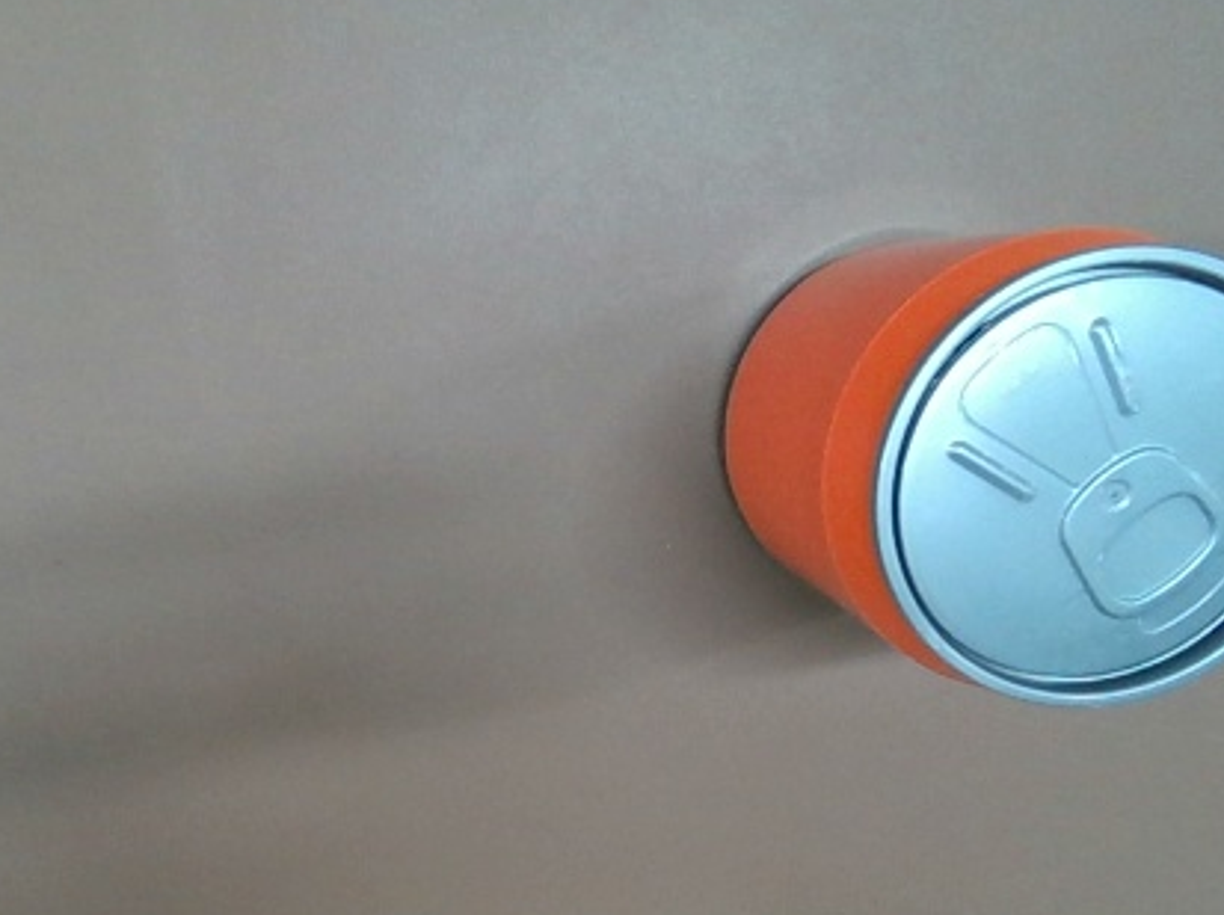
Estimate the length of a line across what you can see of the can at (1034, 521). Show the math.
Actual size ≈ 16.8 cm
Endpoints: (1034, 235), (1034, 700)
Size in the image = 700 - 235 = 465 px
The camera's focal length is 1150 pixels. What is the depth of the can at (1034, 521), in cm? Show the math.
Distance = focal length * actual size / size in the image = 1150 * 16.8 / 465 = 41.5 cm
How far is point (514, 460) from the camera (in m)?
0.61
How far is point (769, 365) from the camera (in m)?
0.53
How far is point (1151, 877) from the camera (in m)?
0.67
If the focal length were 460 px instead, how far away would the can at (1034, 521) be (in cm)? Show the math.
Distance = focal length * actual size / size in the image = 460 * 16.8 / 465 = 16.6 cm
